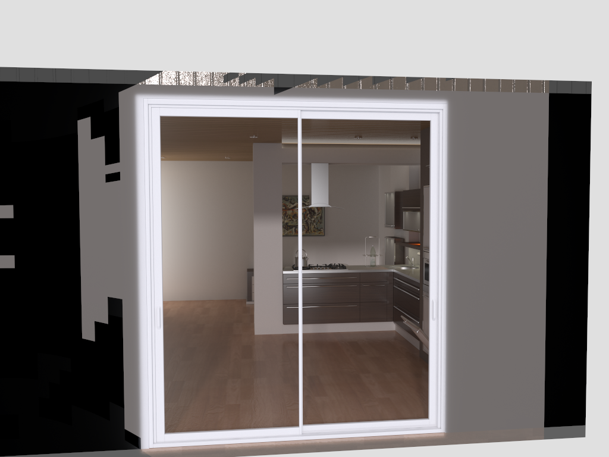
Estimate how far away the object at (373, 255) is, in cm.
793.5
